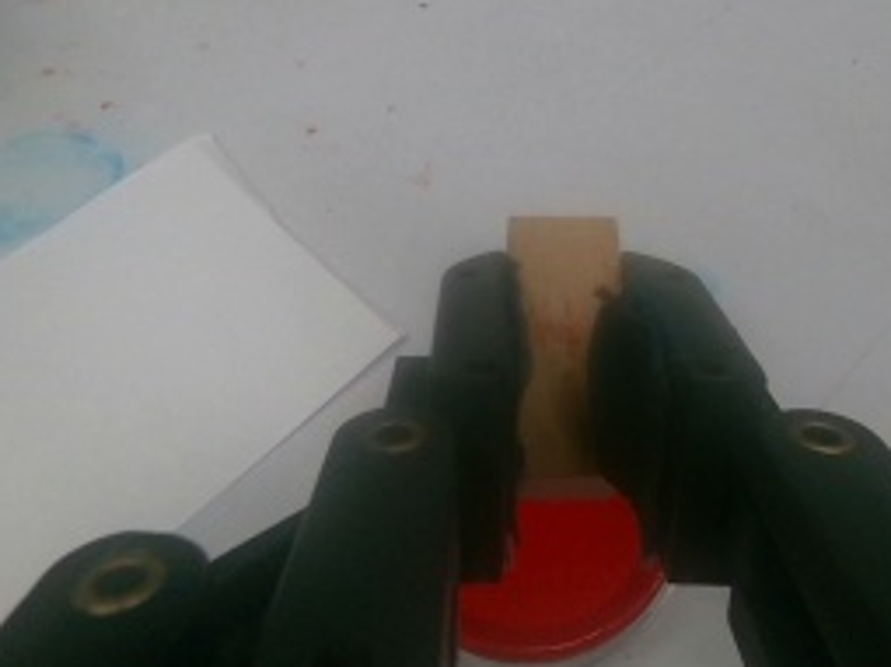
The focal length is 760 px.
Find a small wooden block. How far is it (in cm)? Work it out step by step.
Pixel: (564, 288)
Edge pixels: (564, 218), (564, 494)
Span in the image = 494 - 218 = 276 px
True span ≈ 4.0 cm
Depth = focal length * true span / span in the image = 760 * 4.0 / 276 = 11.0 cm
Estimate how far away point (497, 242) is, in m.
0.236
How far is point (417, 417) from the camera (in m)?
0.076
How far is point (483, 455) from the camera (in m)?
0.078
